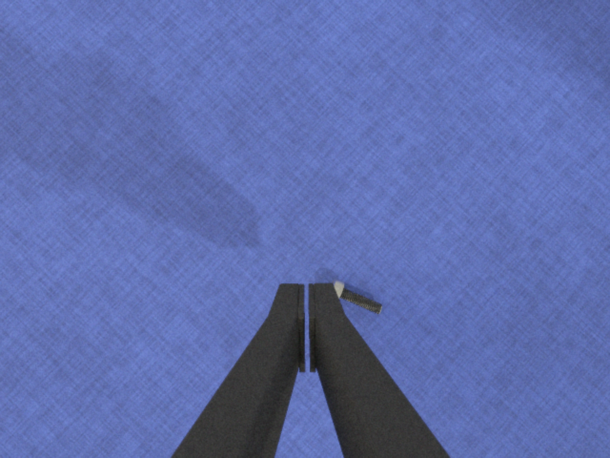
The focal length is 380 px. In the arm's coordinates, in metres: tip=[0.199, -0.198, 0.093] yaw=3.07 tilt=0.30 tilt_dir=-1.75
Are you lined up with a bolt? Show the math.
Bolt: at (355, 298)
Spot straight below the gripper: (303, 293)
Offset right in the picture ≈ 0.026 m
Offset up in the picture ≈ -0.002 m
Picture right, in the arm's axes = (cos(yaw), sin(yaw)) = (cos(3.07), sin(3.07)) = (-0.997, 0.072)
Picture up, in the arm's axes = (-sin(yaw), cos(yaw)) = (-0.072, -0.997)
Move = offset right × picture right + offset up × picture up = 0.026 × (-0.997, 0.072) + (-0.002) × (-0.072, -0.997) = (-0.026, 0.004) m
Target = tip + move = (0.199, -0.198) + (-0.026, 0.004) = (0.173, -0.194) m
Length of the move = √((-0.026)² + 0.004²) = 0.026 m
Lined up (within 0.02 m)? 0.026 ≥ 0.02, so no
